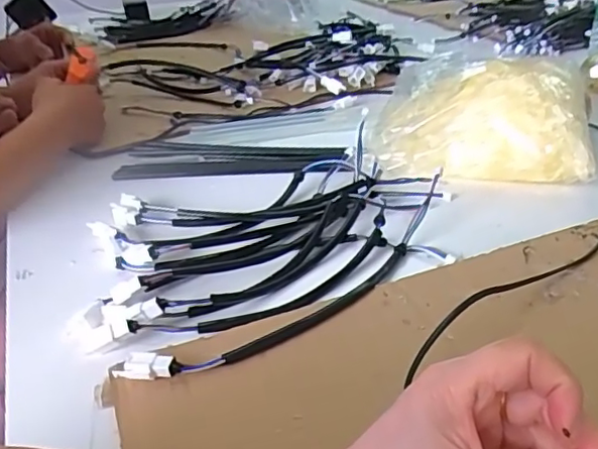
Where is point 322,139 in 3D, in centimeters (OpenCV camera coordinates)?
(3.1, -10.7, 75.5)

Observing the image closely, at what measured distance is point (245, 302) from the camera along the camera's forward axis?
45.8 centimetres

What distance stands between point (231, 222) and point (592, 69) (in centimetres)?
60.4

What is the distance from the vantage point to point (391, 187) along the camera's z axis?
1.953 feet

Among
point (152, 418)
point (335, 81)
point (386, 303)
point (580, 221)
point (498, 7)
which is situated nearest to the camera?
point (152, 418)

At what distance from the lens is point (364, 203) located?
565 millimetres

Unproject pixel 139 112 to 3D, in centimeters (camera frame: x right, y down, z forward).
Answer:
(-22.8, -16.0, 87.9)

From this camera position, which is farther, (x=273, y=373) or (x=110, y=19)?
(x=110, y=19)

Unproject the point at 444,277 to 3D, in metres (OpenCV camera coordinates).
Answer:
(0.119, 0.044, 0.469)

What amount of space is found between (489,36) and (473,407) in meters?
1.079

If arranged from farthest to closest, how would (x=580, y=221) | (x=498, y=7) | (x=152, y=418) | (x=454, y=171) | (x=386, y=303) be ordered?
(x=498, y=7)
(x=454, y=171)
(x=580, y=221)
(x=386, y=303)
(x=152, y=418)

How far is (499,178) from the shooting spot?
60.9 cm

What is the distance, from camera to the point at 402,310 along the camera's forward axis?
44.1 centimetres

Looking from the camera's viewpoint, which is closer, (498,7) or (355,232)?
(355,232)

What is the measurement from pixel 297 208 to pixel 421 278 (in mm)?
151

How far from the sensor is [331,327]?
1.385ft

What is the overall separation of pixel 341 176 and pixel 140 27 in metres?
0.941

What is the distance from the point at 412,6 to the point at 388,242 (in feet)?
3.954

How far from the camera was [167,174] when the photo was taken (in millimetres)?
683

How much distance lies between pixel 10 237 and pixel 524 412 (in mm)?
498

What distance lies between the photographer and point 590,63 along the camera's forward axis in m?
0.858

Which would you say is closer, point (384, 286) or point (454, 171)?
point (384, 286)

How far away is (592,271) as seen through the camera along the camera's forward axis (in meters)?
0.456
